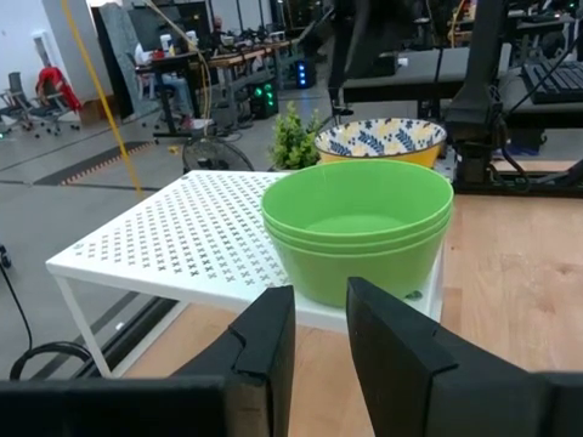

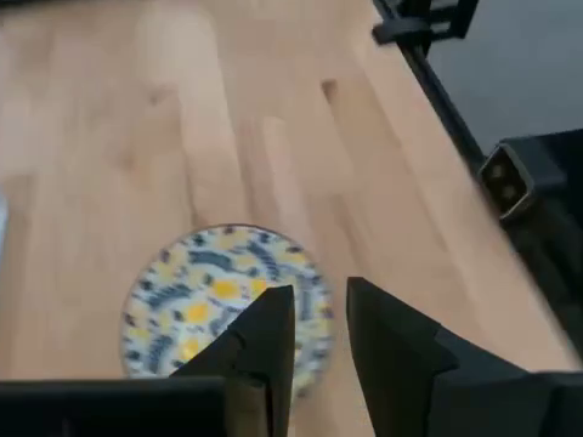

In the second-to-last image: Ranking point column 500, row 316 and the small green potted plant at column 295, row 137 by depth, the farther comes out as the small green potted plant at column 295, row 137.
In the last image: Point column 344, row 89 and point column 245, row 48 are 13 centimeters apart.
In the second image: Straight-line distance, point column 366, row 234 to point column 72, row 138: 31 centimeters.
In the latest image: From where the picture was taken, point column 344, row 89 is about 40 centimeters away.
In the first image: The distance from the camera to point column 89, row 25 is 485 centimeters.
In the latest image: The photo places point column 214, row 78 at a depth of 43 centimeters.
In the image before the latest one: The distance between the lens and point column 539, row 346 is 40 centimeters.
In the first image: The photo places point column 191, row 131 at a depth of 420 centimeters.
